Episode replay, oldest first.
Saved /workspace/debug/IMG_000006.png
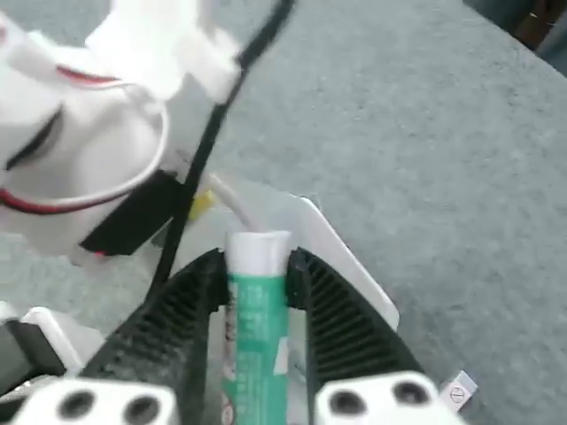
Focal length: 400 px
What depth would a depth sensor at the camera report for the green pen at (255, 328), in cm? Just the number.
12.4
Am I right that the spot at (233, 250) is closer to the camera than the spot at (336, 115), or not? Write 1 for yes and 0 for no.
1
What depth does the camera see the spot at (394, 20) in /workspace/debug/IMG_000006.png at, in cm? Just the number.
44.5
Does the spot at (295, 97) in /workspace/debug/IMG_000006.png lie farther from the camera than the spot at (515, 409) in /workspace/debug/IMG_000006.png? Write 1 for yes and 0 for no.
1
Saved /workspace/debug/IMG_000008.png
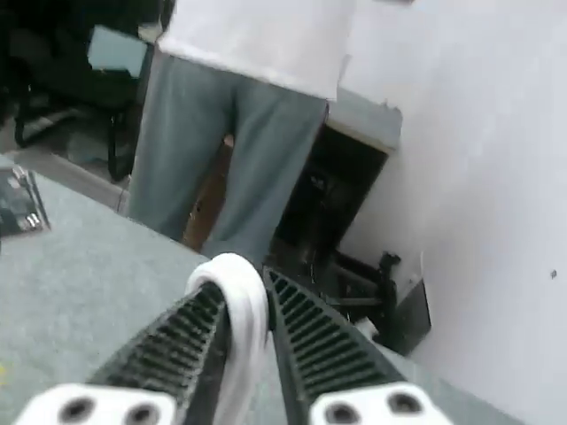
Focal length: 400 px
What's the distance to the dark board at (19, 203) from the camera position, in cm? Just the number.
56.9
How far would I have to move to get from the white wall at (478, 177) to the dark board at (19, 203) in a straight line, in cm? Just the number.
130.8
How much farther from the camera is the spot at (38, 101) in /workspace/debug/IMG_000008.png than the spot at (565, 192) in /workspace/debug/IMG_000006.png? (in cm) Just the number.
137.8
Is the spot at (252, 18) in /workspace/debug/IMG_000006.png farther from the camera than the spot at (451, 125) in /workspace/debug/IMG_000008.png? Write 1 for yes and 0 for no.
0
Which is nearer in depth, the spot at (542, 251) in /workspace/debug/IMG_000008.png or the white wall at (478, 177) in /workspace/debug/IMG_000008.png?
spot at (542, 251) in /workspace/debug/IMG_000008.png
